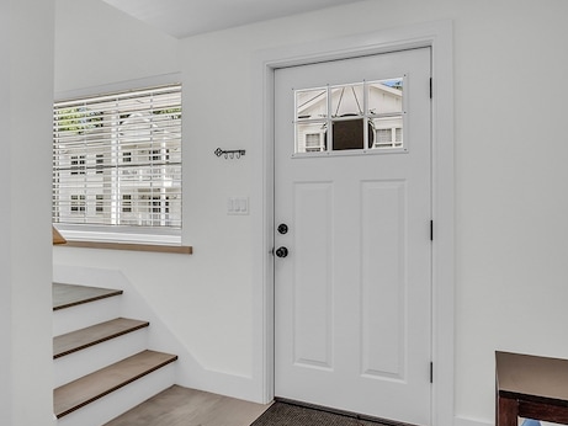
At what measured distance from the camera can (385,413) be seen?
8.76ft

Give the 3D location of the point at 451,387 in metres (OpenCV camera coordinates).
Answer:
(0.81, 0.84, 2.46)

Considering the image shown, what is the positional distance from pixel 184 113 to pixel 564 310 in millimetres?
2284

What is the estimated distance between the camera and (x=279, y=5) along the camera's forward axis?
261 centimetres

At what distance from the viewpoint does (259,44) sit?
283cm

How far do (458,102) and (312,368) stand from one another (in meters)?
1.63

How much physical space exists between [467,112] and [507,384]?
1408 millimetres

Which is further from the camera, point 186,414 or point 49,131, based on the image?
point 186,414

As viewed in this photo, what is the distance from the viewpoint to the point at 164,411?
8.94 feet

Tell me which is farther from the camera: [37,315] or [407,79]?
[407,79]

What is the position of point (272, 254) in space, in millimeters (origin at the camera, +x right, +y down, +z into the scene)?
(-69, 243, 2897)

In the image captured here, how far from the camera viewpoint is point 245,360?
2927 millimetres

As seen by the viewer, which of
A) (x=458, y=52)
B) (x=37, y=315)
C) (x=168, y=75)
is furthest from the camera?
(x=168, y=75)

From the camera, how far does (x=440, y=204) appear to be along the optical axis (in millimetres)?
2459

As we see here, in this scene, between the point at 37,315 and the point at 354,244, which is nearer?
the point at 37,315

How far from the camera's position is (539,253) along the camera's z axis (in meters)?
2.30

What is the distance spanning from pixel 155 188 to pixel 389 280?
1651 mm

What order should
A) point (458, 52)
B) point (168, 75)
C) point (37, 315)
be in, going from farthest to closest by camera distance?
point (168, 75)
point (458, 52)
point (37, 315)

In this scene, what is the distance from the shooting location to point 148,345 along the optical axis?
3198 mm

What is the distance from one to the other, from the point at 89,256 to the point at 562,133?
9.53 feet

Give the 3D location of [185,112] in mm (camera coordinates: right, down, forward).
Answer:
(-625, -636, 3043)

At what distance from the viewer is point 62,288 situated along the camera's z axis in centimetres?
331

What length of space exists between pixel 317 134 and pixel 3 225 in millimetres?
1668
